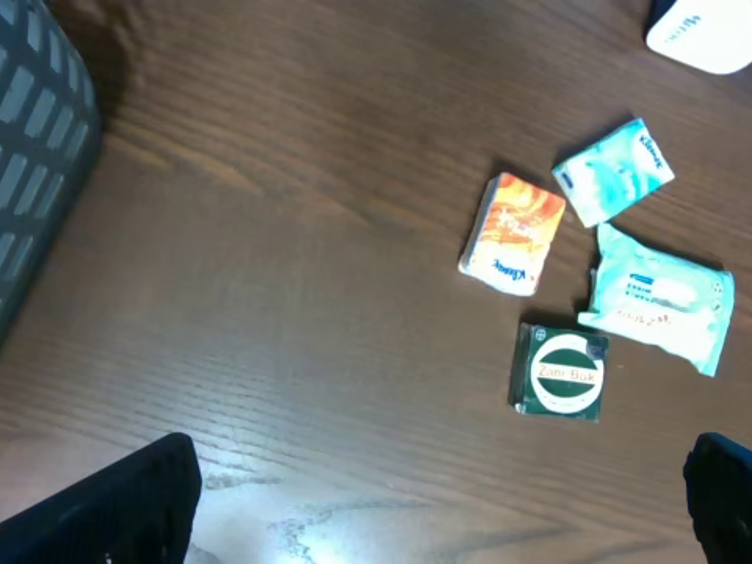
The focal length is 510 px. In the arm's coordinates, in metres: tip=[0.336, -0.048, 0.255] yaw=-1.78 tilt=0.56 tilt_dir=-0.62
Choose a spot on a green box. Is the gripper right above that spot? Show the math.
Green box: pixel (556, 373)
Going straight down, the gripper lands at: (342, 351)
Offset right in the picture ≈ 0.147 m
Offset up in the picture ≈ -0.015 m
Picture right, in the arm's axes = (cos(yaw), sin(yaw)) = (cos(-1.78), sin(-1.78)) = (-0.208, -0.978)
Picture up, in the arm's axes = (-sin(yaw), cos(yaw)) = (0.978, -0.208)
Move = offset right × picture right + offset up × picture up = 0.147 × (-0.208, -0.978) + (-0.015) × (0.978, -0.208) = (-0.045, -0.141) m
Target = tip + move = (0.336, -0.048) + (-0.045, -0.141) = (0.291, -0.189) m
Distance to move = √((-0.045)² + (-0.141)²) = 0.148 m
Lined up (within 0.02 m)? 0.148 ≥ 0.02, so no
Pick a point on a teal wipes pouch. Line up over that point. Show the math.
Teal wipes pouch: pixel (661, 298)
Going straight down, the gripper lands at: (342, 351)
Offset right in the picture ≈ 0.225 m
Offset up in the picture ≈ 0.040 m
Picture right, in the arm's axes = (cos(yaw), sin(yaw)) = (cos(-1.78), sin(-1.78)) = (-0.208, -0.978)
Picture up, in the arm's axes = (-sin(yaw), cos(yaw)) = (0.978, -0.208)
Move = offset right × picture right + offset up × picture up = 0.225 × (-0.208, -0.978) + 0.040 × (0.978, -0.208) = (-0.008, -0.228) m
Target = tip + move = (0.336, -0.048) + (-0.008, -0.228) = (0.328, -0.276) m
Distance to move = √((-0.008)² + (-0.228)²) = 0.228 m
Lined up to begin with (within 0.02 m)? 0.228 ≥ 0.02, so no
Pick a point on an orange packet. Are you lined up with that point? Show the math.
Orange packet: pixel (519, 218)
Going straight down, the gripper lands at: (342, 351)
Offset right in the picture ≈ 0.115 m
Offset up in the picture ≈ 0.093 m
Picture right, in the arm's axes = (cos(yaw), sin(yaw)) = (cos(-1.78), sin(-1.78)) = (-0.208, -0.978)
Picture up, in the arm's axes = (-sin(yaw), cos(yaw)) = (0.978, -0.208)
Move = offset right × picture right + offset up × picture up = 0.115 × (-0.208, -0.978) + 0.093 × (0.978, -0.208) = (0.067, -0.132) m
Target = tip + move = (0.336, -0.048) + (0.067, -0.132) = (0.403, -0.180) m
Distance to move = √(0.067² + (-0.132)²) = 0.148 m
Lined up (within 0.02 m)? 0.148 ≥ 0.02, so no
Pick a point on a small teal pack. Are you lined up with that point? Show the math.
Small teal pack: pixel (616, 171)
Going straight down, the gripper lands at: (342, 351)
Offset right in the picture ≈ 0.190 m
Offset up in the picture ≈ 0.130 m
Picture right, in the arm's axes = (cos(yaw), sin(yaw)) = (cos(-1.78), sin(-1.78)) = (-0.208, -0.978)
Picture up, in the arm's axes = (-sin(yaw), cos(yaw)) = (0.978, -0.208)
Move = offset right × picture right + offset up × picture up = 0.190 × (-0.208, -0.978) + 0.130 × (0.978, -0.208) = (0.088, -0.213) m
Target = tip + move = (0.336, -0.048) + (0.088, -0.213) = (0.424, -0.261) m
Distance to move = √(0.088² + (-0.213)²) = 0.230 m
Lined up (within 0.02 m)? 0.230 ≥ 0.02, so no
